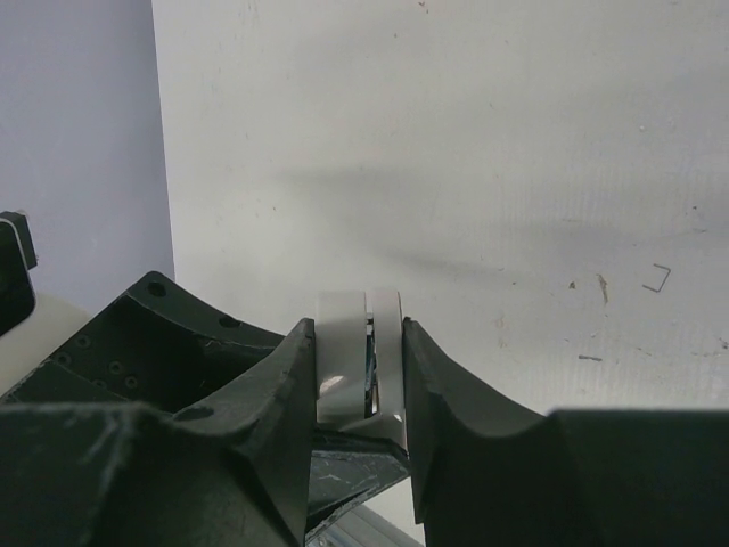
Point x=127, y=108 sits 680 mm from the camera.
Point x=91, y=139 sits 654 mm from the camera.
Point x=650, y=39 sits 206 mm from the camera.
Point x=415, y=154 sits 315 mm from the camera.
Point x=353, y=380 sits 134 mm from the camera.
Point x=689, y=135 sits 200 mm from the camera.
